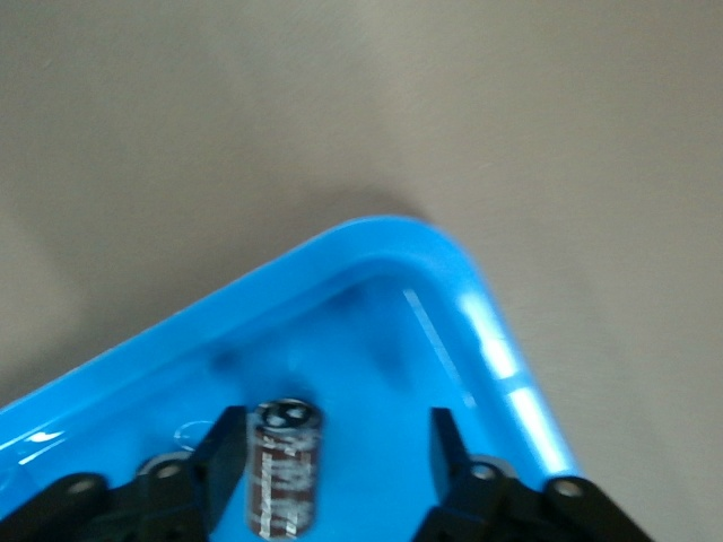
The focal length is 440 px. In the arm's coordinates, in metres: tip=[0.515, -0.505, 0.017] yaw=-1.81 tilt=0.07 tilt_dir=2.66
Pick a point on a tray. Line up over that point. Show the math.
Tray: at (373, 242)
Spot straight below the gripper: (339, 427)
Error right in the picture ≈ 0.015 m
Error up in the picture ≈ 0.076 m
Picture right, in the arm's axes = (cos(yaw), sin(yaw)) = (cos(-1.81), sin(-1.81)) = (-0.237, -0.972)
Picture up, in the arm's axes = (-sin(yaw), cos(yaw)) = (0.972, -0.237)
Move = error right · picture right + error up · picture up = 0.015 · (-0.237, -0.972) + 0.076 · (0.972, -0.237) = (0.070, -0.033) m
New position = tip + move = (0.515, -0.505) + (0.070, -0.033) = (0.585, -0.538) m
Distance to move = √(0.070² + (-0.033)²) = 0.077 m
Lined up before moving (within 0.02 m)? 0.077 ≥ 0.02, so no
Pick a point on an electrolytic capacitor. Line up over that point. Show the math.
Electrolytic capacitor: at (284, 468)
Spot straight below the gripper: (339, 427)
Error right in the picture ≈ -0.018 m
Error up in the picture ≈ -0.002 m
Picture right, in the arm's axes = (cos(yaw), sin(yaw)) = (cos(-1.81), sin(-1.81)) = (-0.237, -0.972)
Picture up, in the arm's axes = (-sin(yaw), cos(yaw)) = (0.972, -0.237)
Move = error right · picture right + error up · picture up = -0.018 · (-0.237, -0.972) + (-0.002) · (0.972, -0.237) = (0.002, 0.018) m
New position = tip + move = (0.515, -0.505) + (0.002, 0.018) = (0.517, -0.487) m
Distance to move = √(0.002² + 0.018²) = 0.018 m
Lined up before moving (within 0.02 m)? 0.018 < 0.02, so yes
